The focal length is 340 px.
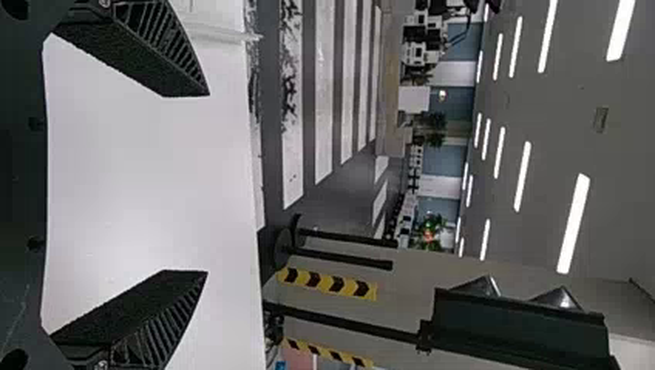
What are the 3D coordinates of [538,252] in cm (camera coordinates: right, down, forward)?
(298.3, 97.5, 470.9)

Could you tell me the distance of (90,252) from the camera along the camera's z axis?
359mm

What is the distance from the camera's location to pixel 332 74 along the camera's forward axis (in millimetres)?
3548

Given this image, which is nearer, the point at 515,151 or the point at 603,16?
the point at 603,16

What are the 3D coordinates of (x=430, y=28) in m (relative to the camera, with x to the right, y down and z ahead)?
(2.676, -4.063, 8.703)

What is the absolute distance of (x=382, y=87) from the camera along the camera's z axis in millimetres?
6549

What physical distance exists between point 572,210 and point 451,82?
35.294 ft

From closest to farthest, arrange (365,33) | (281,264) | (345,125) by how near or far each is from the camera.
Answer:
1. (281,264)
2. (345,125)
3. (365,33)

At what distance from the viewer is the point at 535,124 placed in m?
5.511

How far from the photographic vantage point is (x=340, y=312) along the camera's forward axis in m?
2.577

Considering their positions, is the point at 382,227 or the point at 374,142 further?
the point at 382,227

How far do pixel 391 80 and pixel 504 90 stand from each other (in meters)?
3.203

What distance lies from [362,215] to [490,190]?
173.91 inches

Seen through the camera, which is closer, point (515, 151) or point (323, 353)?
point (323, 353)

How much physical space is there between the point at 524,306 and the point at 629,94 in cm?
259.6

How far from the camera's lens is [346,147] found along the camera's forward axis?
4435 mm

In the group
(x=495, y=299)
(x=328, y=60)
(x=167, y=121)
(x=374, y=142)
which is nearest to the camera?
(x=167, y=121)

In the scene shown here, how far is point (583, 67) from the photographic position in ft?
12.756

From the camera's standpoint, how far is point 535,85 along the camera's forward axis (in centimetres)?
571.8

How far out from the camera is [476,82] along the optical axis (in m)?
13.007

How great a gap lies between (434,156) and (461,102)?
2.369 meters

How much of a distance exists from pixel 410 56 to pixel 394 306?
748.1 cm

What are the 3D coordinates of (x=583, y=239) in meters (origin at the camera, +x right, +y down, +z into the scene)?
(2.648, 0.586, 3.441)
